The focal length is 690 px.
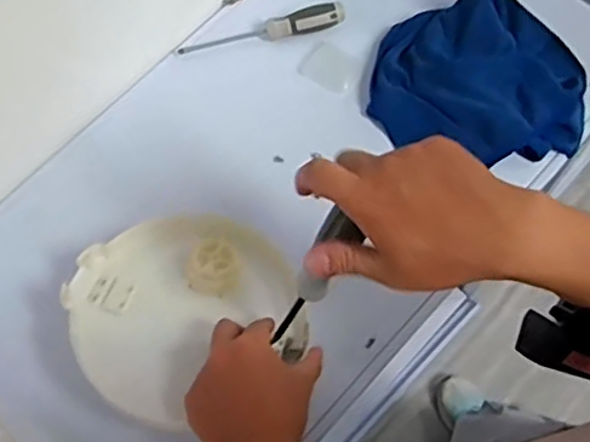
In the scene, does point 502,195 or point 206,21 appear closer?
point 502,195

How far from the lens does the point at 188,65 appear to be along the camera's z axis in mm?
776

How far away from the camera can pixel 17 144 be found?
76.7 centimetres

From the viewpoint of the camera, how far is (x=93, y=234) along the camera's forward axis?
713mm

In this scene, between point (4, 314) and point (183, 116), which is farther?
point (183, 116)

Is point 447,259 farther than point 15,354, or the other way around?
point 15,354

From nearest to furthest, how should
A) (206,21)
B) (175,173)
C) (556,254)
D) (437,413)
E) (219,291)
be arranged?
(556,254) → (219,291) → (175,173) → (206,21) → (437,413)

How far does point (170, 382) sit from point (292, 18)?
1.377 ft

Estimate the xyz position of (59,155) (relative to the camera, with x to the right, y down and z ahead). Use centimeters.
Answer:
(-26.4, -7.3, 77.8)

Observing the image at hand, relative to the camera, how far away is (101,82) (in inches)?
31.96

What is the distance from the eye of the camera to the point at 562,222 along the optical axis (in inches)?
16.14

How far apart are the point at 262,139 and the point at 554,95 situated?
0.304m

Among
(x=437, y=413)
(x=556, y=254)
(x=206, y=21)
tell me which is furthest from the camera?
(x=437, y=413)

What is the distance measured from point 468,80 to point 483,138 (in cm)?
6.3

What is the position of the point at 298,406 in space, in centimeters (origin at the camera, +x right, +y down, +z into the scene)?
(0.3, 14.6, 54.1)

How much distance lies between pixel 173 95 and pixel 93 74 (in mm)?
113

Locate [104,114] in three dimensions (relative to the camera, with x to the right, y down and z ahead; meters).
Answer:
(-0.217, -0.122, 0.792)

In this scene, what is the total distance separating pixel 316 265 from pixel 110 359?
0.248 m

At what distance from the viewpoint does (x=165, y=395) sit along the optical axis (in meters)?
0.578

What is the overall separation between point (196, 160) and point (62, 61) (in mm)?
201

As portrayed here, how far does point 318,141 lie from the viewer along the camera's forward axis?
0.743 metres

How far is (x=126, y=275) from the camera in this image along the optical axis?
643 millimetres

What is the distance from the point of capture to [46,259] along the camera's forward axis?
706 millimetres
